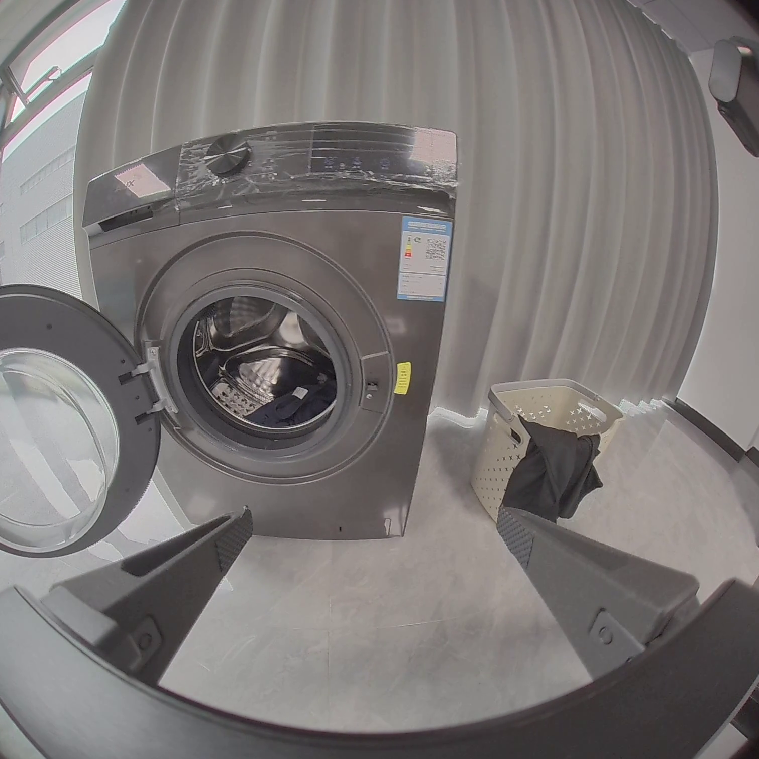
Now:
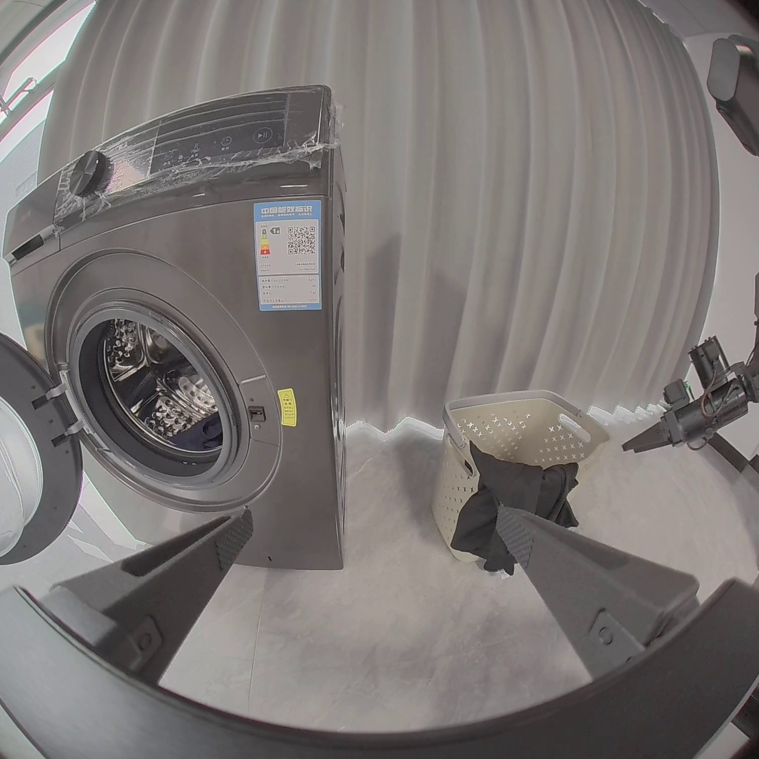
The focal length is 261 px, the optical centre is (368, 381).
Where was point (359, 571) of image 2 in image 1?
[416, 539]
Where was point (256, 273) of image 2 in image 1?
[399, 269]
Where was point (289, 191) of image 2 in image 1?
[429, 211]
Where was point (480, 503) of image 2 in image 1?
[531, 464]
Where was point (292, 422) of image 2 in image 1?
[403, 391]
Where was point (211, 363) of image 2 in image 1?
[340, 340]
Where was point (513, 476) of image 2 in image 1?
[556, 440]
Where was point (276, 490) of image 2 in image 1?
[370, 455]
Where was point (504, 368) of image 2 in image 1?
[527, 362]
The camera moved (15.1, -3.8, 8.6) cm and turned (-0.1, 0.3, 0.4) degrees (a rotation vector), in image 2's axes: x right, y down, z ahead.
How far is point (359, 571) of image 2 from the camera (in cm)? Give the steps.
In image 1: (416, 539)
Lens distortion: too large to triangulate
Depth by eye: about 54.5 cm
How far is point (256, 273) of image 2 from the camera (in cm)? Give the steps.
In image 1: (399, 269)
Lens distortion: too large to triangulate
Depth by eye: about 24.3 cm
